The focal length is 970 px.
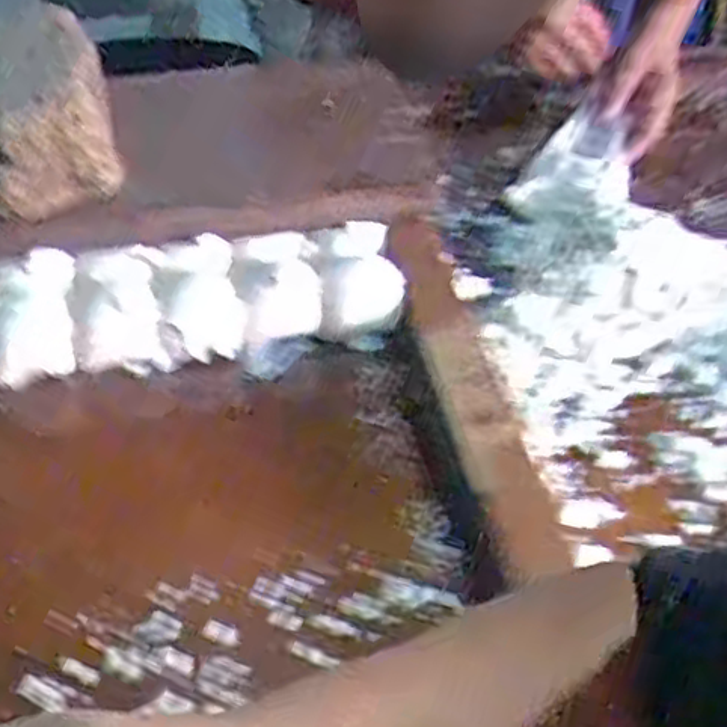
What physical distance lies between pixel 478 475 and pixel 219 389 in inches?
7.46

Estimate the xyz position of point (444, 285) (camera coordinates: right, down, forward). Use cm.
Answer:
(5.7, -5.4, 69.1)

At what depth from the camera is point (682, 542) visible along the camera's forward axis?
554 mm

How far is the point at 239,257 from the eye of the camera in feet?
2.24

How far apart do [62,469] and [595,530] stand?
1.064ft

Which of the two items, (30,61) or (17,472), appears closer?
(17,472)

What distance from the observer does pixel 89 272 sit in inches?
26.18

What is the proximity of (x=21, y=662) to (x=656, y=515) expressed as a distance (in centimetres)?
36.1

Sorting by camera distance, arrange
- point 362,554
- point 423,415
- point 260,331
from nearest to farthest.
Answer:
point 362,554 < point 423,415 < point 260,331

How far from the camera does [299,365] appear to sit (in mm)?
664

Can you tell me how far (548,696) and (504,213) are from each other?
0.53m

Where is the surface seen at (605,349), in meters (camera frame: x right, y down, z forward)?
(0.165, -0.009, 0.674)

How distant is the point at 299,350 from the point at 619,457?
0.22 meters

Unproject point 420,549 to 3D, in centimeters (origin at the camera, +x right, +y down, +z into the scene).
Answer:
(3.2, 10.4, 54.2)

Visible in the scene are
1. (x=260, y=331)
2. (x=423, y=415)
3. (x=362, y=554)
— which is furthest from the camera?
(x=260, y=331)

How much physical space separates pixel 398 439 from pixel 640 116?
0.44 metres

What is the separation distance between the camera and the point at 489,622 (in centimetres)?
36.0

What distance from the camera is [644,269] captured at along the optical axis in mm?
719

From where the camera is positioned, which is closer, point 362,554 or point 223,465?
point 362,554

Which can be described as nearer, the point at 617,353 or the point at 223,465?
the point at 223,465

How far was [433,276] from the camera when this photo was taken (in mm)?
692

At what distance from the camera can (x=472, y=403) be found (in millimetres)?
608

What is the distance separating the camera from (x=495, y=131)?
85.2cm
